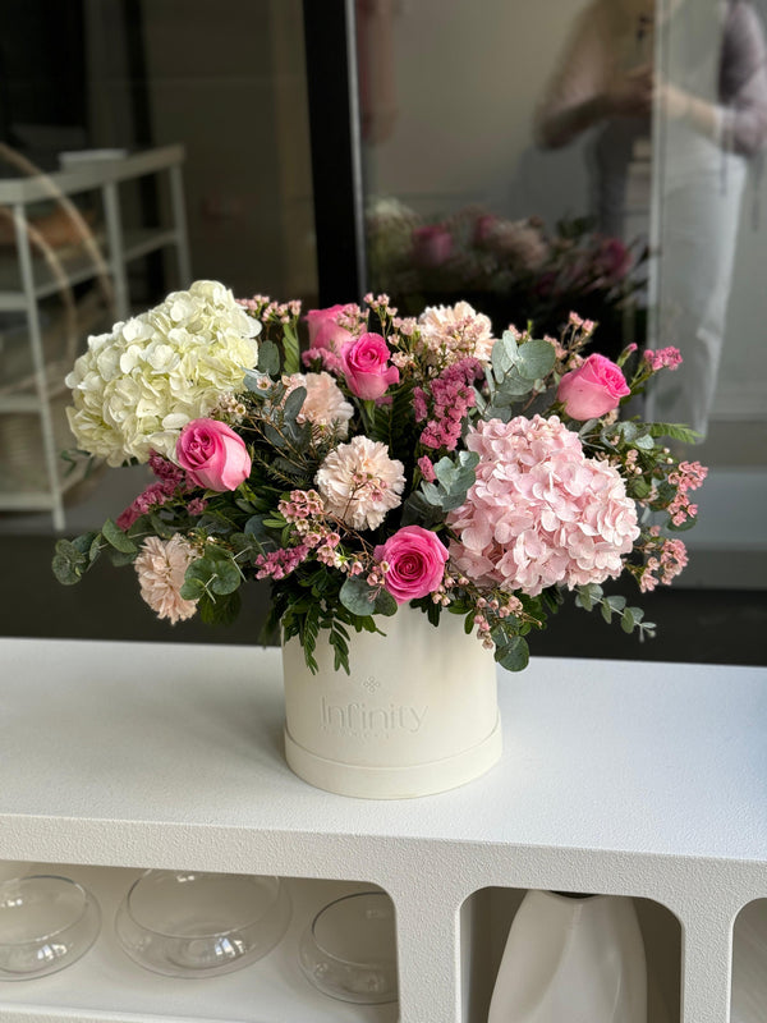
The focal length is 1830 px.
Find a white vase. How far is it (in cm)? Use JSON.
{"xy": [393, 710], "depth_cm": 150.9}
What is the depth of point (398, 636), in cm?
148.5
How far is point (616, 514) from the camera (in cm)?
139.9
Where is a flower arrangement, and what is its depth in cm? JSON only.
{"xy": [376, 466], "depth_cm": 140.7}
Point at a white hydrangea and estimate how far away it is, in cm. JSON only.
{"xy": [160, 372], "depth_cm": 143.5}
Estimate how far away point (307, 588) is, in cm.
147.6
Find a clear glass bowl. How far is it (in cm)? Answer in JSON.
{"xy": [201, 921], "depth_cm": 166.4}
